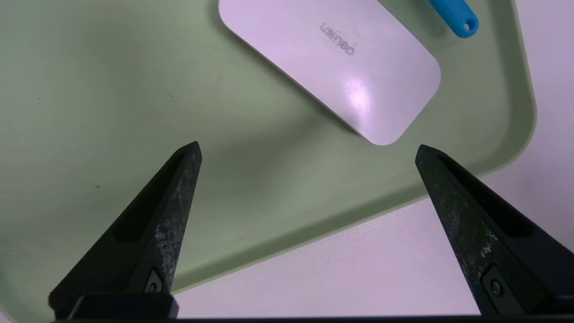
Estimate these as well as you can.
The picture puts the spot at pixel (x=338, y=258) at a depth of 21.4 cm.
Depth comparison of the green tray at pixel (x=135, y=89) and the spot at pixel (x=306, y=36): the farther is the green tray at pixel (x=135, y=89).
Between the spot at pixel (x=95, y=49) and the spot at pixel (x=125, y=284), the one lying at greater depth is the spot at pixel (x=95, y=49).
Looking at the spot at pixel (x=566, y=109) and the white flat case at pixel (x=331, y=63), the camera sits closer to the white flat case at pixel (x=331, y=63).
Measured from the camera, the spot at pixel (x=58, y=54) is 17.8 cm away.
